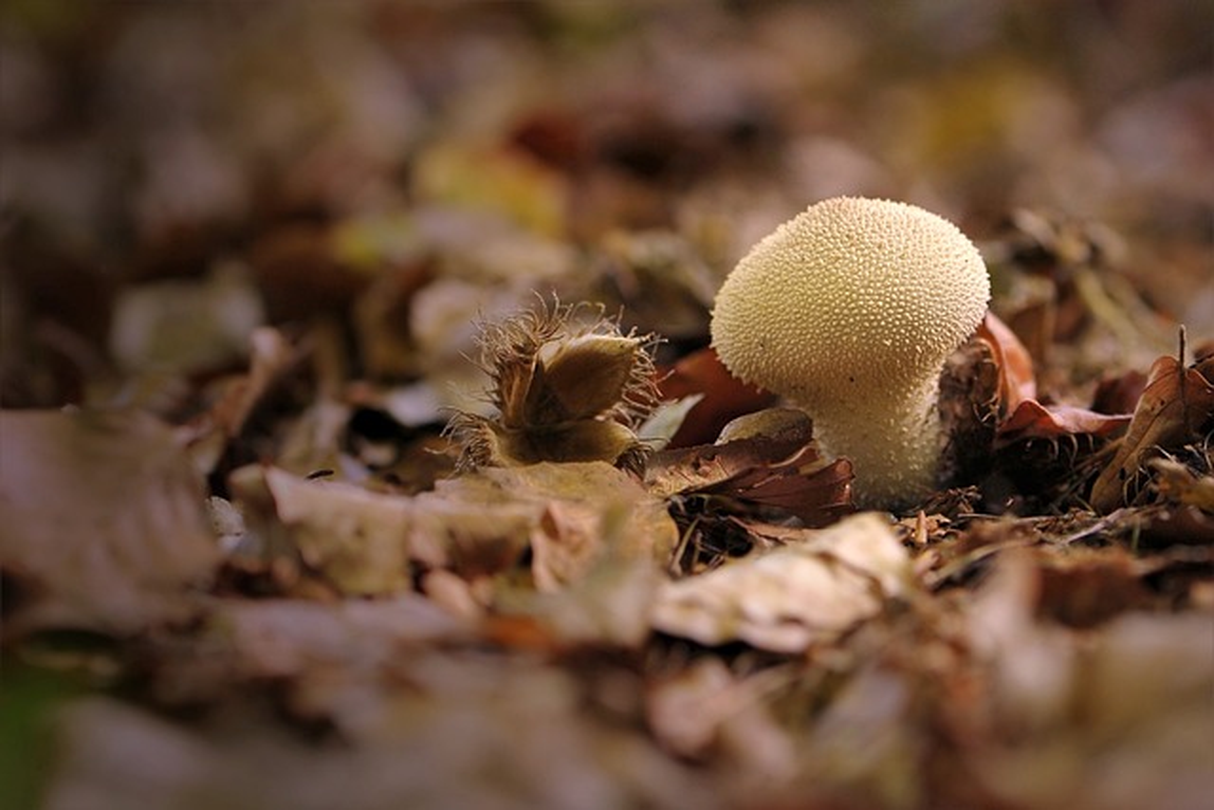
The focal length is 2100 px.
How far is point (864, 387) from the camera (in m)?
0.26
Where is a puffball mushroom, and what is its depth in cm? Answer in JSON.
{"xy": [856, 331], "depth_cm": 25.5}
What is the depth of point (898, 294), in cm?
25.5
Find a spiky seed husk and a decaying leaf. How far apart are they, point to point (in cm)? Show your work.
Spiky seed husk: at (560, 393), depth ≈ 26.8 cm
Decaying leaf: at (791, 589), depth ≈ 22.3 cm
Difference across the image ≈ 3.3 cm
Depth difference = 26.8 - 22.3 = 4.5 cm
Distance = √(difference across the image² + depth difference²) = √(3.3² + 4.5²) = 5.6 cm
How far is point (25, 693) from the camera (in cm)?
20.6
